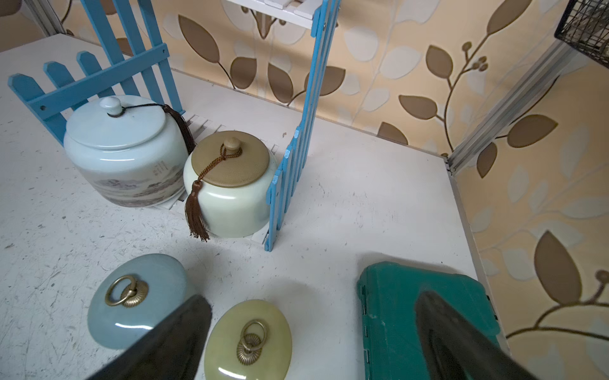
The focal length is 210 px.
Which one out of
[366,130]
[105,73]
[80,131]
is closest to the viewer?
[80,131]

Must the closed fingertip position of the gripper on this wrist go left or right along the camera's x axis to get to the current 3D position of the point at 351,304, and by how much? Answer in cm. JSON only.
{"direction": "right", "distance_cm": 6.3}

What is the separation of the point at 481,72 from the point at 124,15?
0.673 meters

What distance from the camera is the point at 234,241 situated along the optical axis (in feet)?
1.131

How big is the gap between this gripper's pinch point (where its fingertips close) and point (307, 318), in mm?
241

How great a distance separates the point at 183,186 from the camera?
1.128 ft

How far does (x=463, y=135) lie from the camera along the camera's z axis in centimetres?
58.1

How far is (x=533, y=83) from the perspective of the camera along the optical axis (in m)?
0.445

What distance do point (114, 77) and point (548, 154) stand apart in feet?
2.387

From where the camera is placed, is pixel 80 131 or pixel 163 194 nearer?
pixel 80 131

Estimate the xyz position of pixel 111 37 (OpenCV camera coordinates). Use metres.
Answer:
(-0.277, -0.193, 0.297)

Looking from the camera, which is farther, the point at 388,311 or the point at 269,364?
the point at 388,311

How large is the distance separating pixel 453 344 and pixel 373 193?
1.346 feet

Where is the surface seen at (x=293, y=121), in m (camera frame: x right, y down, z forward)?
(-0.042, -0.161, 0.572)

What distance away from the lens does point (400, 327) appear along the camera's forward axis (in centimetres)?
26.7

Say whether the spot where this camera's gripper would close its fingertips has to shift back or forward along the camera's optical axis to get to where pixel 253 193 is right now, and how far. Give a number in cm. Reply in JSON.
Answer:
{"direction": "forward", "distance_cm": 18.0}

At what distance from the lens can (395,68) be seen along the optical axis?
50.1cm

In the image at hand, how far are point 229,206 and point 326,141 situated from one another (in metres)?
0.341

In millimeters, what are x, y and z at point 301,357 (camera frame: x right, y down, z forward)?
(-11, 206, 274)

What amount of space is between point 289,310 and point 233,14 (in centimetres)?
56.0

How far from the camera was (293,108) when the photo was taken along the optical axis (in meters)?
0.603

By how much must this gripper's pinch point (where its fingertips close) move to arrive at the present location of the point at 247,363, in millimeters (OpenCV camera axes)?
(-55, 95, 92)

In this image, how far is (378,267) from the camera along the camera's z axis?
313mm

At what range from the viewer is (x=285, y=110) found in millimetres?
596

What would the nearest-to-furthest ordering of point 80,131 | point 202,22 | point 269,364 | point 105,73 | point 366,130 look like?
1. point 269,364
2. point 80,131
3. point 105,73
4. point 202,22
5. point 366,130

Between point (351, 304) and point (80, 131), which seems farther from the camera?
point (351, 304)

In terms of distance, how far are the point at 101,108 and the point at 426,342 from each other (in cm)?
38.5
